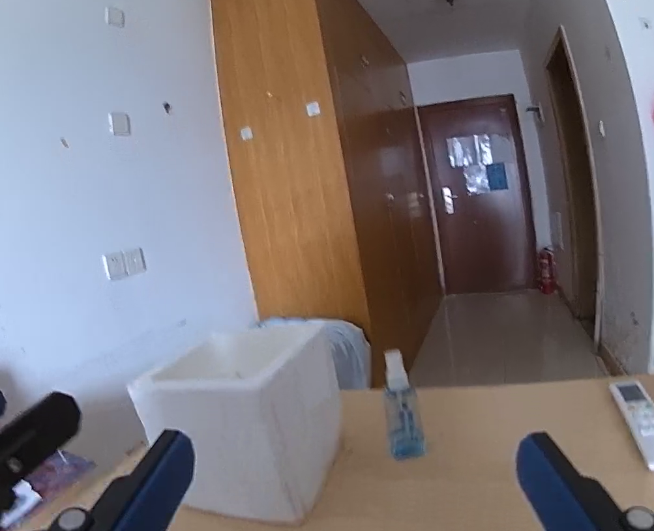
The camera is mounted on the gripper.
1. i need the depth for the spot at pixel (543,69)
It's about 8ft away.
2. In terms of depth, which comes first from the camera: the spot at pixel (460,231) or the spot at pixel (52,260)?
That's the spot at pixel (52,260).
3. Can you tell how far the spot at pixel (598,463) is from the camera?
1ft.
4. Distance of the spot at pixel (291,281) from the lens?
6ft from the camera.
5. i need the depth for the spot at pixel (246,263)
Roughly 7ft.
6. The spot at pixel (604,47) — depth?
It's roughly 4ft from the lens.
